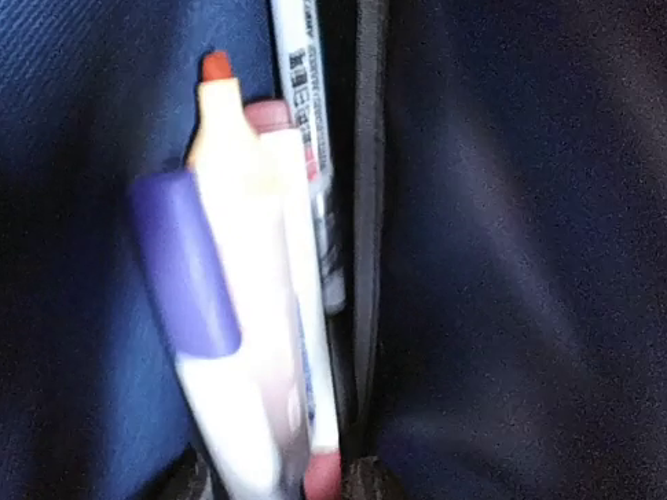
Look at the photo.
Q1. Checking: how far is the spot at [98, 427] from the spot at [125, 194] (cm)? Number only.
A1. 4

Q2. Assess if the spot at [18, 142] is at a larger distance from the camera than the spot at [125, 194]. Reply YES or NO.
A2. NO.

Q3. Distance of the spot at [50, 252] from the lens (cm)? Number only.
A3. 5

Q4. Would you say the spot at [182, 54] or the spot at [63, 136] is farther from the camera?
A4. spot at [182, 54]

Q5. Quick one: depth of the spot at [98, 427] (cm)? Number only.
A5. 6

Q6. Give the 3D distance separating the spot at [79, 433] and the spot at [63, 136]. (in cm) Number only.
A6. 4

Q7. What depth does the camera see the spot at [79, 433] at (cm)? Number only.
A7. 6

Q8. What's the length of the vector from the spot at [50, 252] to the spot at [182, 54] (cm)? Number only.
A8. 4

